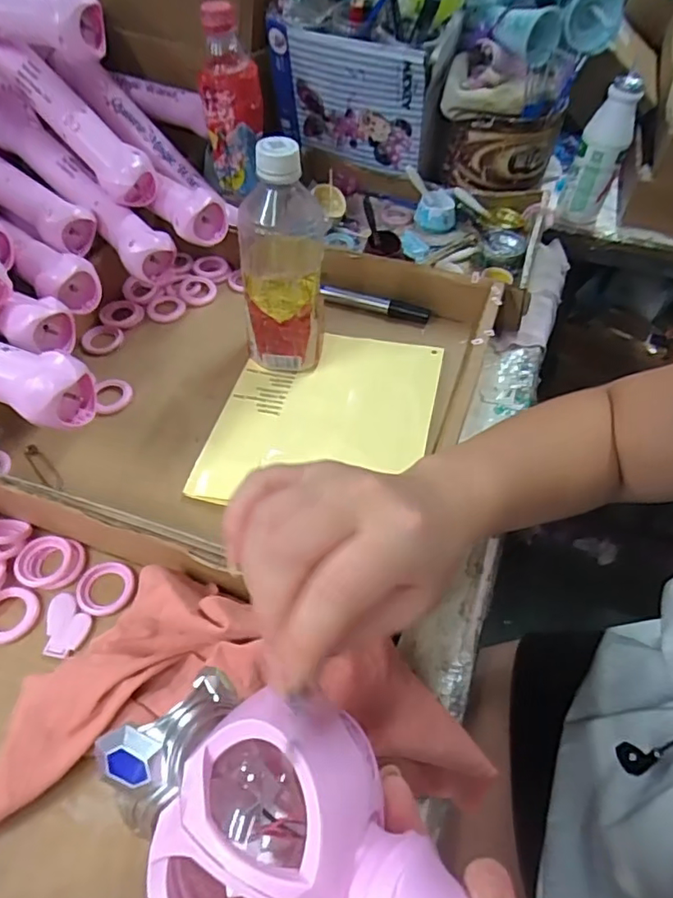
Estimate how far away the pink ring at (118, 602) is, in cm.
38.2
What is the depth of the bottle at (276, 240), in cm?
45.9
